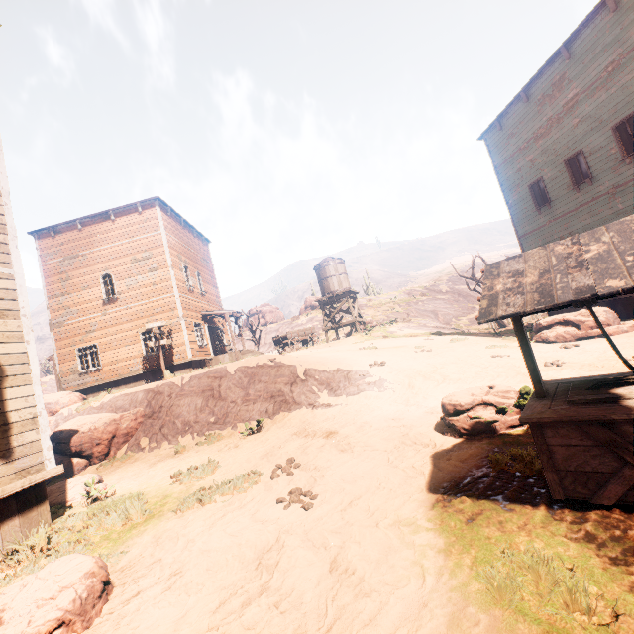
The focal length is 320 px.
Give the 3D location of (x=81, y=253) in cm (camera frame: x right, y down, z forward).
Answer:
(-1452, -394, 1956)

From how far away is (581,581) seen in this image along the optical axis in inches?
82.2

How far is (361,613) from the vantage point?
2289 millimetres

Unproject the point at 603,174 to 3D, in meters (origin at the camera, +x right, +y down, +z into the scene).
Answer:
(11.21, -5.56, 12.39)

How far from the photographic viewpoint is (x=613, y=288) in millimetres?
2344

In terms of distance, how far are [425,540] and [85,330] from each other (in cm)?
2206

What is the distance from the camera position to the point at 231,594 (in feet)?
9.32

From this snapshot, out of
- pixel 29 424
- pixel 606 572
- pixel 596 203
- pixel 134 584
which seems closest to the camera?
pixel 606 572

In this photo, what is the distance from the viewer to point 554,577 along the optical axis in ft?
6.70

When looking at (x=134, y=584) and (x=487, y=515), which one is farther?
(x=134, y=584)

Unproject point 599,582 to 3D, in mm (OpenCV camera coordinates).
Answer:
(1831, 1722, 2053)

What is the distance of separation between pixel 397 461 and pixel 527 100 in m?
17.8

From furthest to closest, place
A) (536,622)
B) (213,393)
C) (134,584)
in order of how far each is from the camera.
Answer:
(213,393)
(134,584)
(536,622)

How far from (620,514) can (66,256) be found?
83.1ft

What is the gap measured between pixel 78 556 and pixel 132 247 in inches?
767

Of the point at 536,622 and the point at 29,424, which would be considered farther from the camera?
the point at 29,424

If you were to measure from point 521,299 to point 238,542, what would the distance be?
4.02 meters

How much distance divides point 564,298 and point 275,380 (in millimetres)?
10192

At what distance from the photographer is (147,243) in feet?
63.7

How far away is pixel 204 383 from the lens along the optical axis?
1265cm

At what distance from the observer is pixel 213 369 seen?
44.3 ft

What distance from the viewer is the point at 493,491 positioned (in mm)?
3402

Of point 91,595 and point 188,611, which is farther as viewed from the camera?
point 91,595
